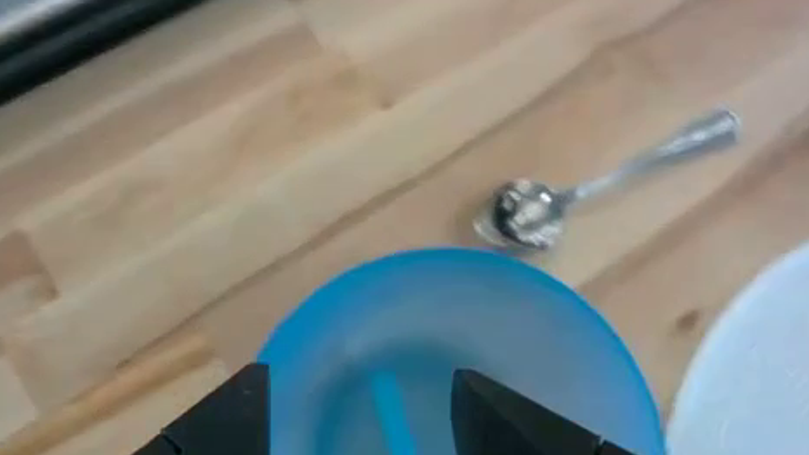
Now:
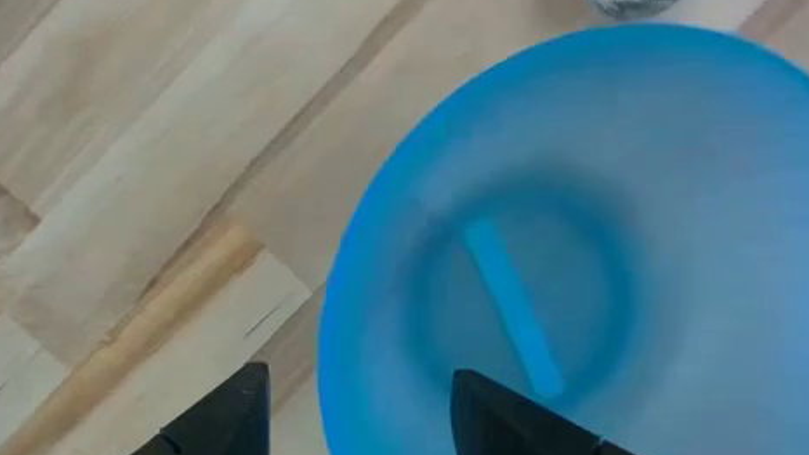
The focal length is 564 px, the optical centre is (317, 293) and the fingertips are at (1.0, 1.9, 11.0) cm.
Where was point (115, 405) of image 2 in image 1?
[66, 452]
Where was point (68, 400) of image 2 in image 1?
[29, 439]
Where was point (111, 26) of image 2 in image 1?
[159, 179]
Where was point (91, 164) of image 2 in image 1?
[110, 265]
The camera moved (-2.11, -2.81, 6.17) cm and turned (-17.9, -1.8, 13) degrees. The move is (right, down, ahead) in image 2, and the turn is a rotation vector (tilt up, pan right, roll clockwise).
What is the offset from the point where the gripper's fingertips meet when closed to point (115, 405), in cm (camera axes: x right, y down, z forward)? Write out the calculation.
In image 1: (66, 452)
Lens distortion: small
Without the rotation = (66, 452) rotated by (17.9, 1.8, -13) degrees = (119, 319)
Shift in y = 319 - 405 = -86 px
Pixels from centre = 319 - 293 = 26 px
Depth = (focal length · move down - pixels from centre · move ahead) / shift = (564 · (-2.81) - 26 · 6.17) / (-86) = (-1584.84 - 160.42) / (-86) = -1745.26 / (-86) = 20.3 cm
Right of the camera = (x - centre x) · depth / focal length = (115 - 317) · 20.3 / 564 = -7.3 cm
Down from the camera = (y - centre y) · depth / focal length = (405 - 293) · 20.3 / 564 = 4.0 cm
Offset = (right, down, depth) - fingertips = (-7.3, 4.0, 20.3) - (1.0, 1.9, 11.0) = (-8.3, 2.1, 9.3) cm
Between the fingers? no
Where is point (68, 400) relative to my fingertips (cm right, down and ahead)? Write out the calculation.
In image 1: (29, 439)
Lens distortion: small
Without the rotation = (29, 439) rotated by (17.9, 1.8, -13) degrees = (82, 315)
Shift in y = 315 - 400 = -85 px
Pixels from centre = 315 - 293 = 22 px
Depth = (focal length · move down - pixels from centre · move ahead) / shift = (564 · (-2.81) - 22 · 6.17) / (-85) = (-1584.84 - 135.74) / (-85) = -1720.58 / (-85) = 20.2 cm
Right of the camera = (x - centre x) · depth / focal length = (68 - 317) · 20.2 / 564 = -8.9 cm
Down from the camera = (y - centre y) · depth / focal length = (400 - 293) · 20.2 / 564 = 3.8 cm
Offset = (right, down, depth) - fingertips = (-8.9, 3.8, 20.2) - (1.0, 1.9, 11.0) = (-9.9, 1.9, 9.2) cm
Between the fingers? no
